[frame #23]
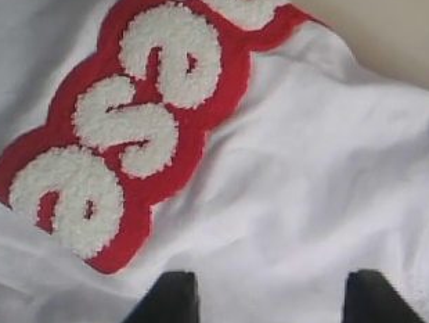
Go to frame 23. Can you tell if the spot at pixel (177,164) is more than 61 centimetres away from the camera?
no
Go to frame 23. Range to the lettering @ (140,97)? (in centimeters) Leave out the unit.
27.9
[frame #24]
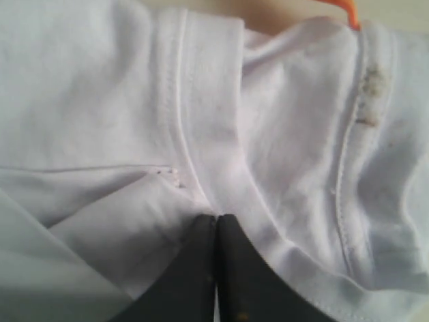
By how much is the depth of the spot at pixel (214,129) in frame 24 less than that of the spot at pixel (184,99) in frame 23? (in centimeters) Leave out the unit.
16.6
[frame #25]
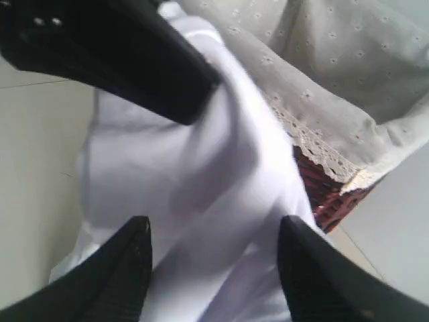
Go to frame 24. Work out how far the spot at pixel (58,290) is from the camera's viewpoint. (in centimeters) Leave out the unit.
10.5
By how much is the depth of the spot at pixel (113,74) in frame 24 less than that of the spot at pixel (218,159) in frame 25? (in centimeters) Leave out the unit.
3.4
